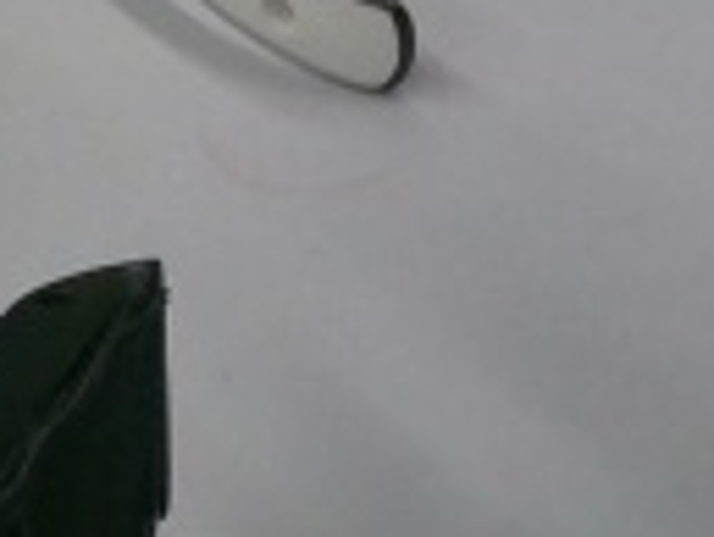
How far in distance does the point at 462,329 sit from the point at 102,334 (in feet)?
0.276

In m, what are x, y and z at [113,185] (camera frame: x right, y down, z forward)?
(-0.037, -0.013, 0.185)

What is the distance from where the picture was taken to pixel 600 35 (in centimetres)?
19.1

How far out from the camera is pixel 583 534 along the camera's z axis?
0.140 meters

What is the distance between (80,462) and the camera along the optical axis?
0.075 meters

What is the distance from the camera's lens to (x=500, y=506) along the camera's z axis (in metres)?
0.144

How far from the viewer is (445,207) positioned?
0.568ft

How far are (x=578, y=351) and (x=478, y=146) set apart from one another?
39 mm

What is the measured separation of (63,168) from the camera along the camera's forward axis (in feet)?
0.620

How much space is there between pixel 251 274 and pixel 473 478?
45mm

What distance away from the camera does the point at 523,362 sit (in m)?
0.156

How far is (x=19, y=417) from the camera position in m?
0.071

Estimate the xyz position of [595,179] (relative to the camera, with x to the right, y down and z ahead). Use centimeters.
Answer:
(3.5, -1.3, 17.3)

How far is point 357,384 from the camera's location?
15.7 centimetres

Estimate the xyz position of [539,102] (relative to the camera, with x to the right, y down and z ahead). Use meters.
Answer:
(0.028, -0.026, 0.183)

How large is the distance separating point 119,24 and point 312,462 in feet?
0.308
